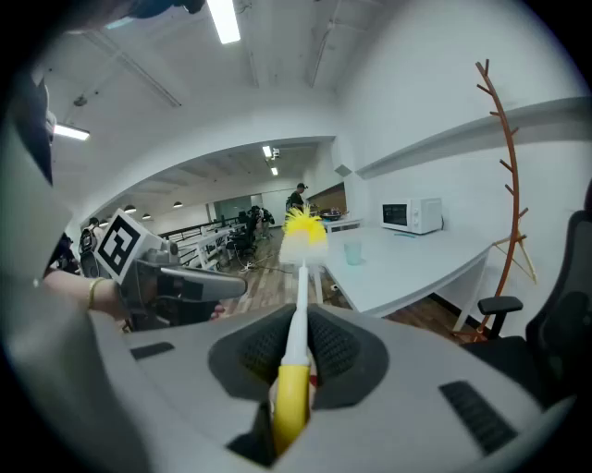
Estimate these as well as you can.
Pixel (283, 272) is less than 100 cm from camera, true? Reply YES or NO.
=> NO.
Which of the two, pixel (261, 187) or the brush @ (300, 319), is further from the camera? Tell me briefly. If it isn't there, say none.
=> Pixel (261, 187) is further.
